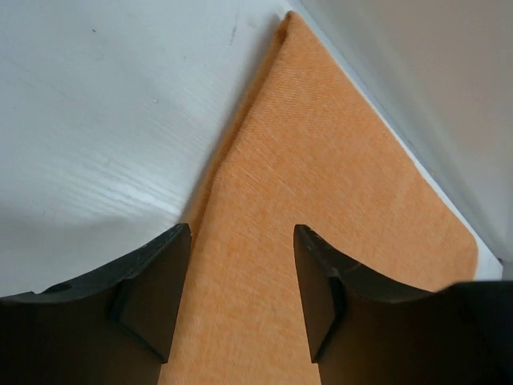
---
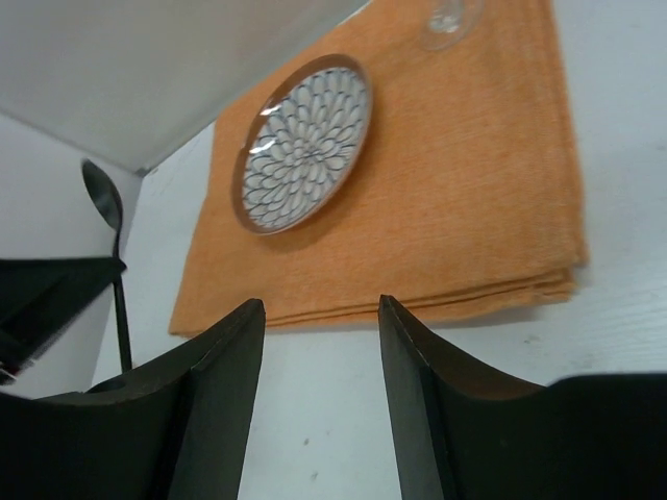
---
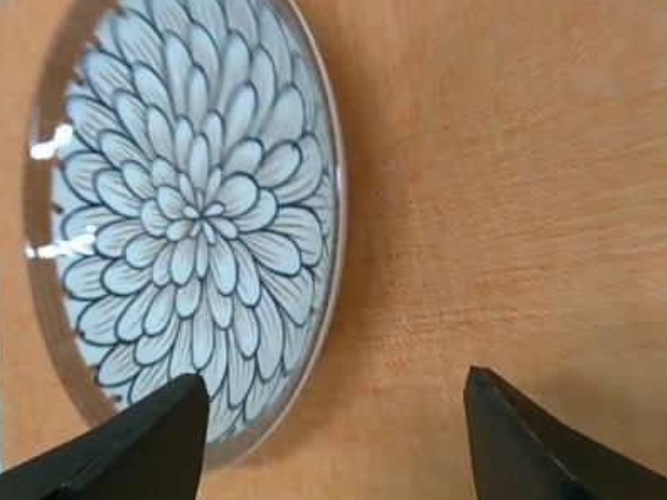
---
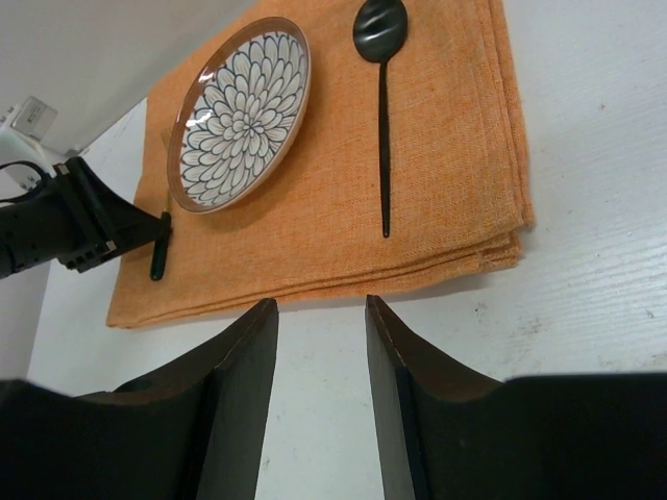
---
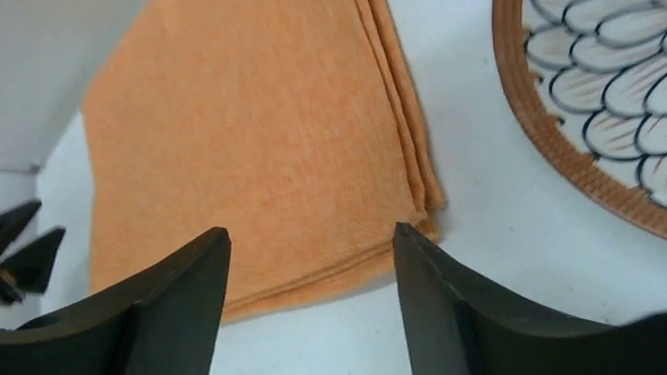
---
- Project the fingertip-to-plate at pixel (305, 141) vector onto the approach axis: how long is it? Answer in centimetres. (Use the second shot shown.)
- The approach depth from the fingertips to the plate at pixel (305, 141) is about 31.1 centimeters.
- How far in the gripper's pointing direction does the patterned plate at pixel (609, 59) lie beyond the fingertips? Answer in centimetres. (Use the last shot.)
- The along-axis distance from the fingertips to the patterned plate at pixel (609, 59) works out to 7.7 centimeters.
